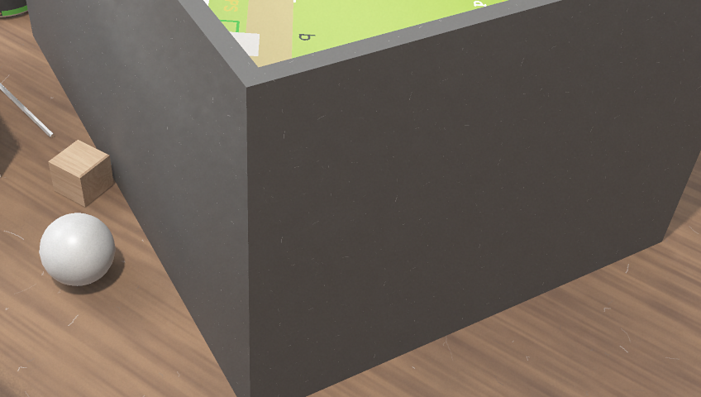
Input: Which is nearer to us in this shot, pixel (482, 26) or pixel (509, 307)?
Output: pixel (482, 26)
Input: Give the depth of the block near (81, 173) relative to the camera.
Output: 58.9 cm
Input: How far does the ball near (77, 249) lie from the point of view of this shot?
Output: 52.9 cm
Input: How far from the camera would you say pixel (342, 382) is?
Output: 51.9 cm
Input: Which is farther away in this picture, pixel (327, 121) or pixel (246, 368)?
Output: pixel (246, 368)
